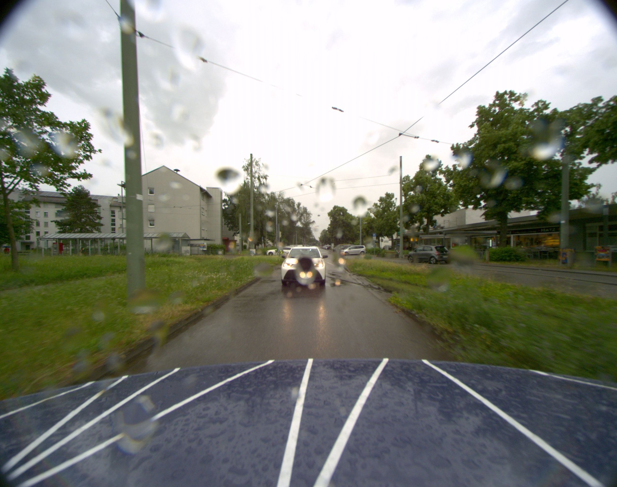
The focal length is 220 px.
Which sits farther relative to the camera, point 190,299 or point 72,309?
point 190,299

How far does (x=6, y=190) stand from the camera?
36.2 feet

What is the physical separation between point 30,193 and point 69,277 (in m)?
5.82

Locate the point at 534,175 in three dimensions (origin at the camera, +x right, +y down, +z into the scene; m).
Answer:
(14.83, -4.42, 14.50)

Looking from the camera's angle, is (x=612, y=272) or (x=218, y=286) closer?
(x=218, y=286)

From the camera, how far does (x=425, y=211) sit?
26812 millimetres

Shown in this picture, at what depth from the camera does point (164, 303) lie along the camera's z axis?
4839 mm

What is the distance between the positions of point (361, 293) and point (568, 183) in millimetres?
15390

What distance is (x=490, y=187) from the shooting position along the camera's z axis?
57.2ft

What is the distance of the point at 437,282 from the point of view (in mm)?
8357

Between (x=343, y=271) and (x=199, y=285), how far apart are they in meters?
8.74

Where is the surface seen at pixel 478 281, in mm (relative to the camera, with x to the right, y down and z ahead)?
(6356, 1436, 8187)

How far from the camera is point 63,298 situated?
5.10 metres

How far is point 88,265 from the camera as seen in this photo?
14.8 m

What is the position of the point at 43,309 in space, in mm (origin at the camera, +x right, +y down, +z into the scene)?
(-5424, 1349, 4581)

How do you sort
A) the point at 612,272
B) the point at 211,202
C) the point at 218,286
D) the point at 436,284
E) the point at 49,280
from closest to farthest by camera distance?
the point at 218,286
the point at 436,284
the point at 49,280
the point at 612,272
the point at 211,202

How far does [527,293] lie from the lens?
6.05 m

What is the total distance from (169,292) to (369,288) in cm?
648

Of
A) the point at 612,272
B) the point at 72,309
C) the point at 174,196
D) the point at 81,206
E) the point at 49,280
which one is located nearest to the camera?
the point at 72,309

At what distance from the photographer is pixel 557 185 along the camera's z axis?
14854mm

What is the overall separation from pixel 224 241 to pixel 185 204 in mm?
12302

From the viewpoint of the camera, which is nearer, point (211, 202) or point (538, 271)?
point (538, 271)

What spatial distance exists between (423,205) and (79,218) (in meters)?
74.8
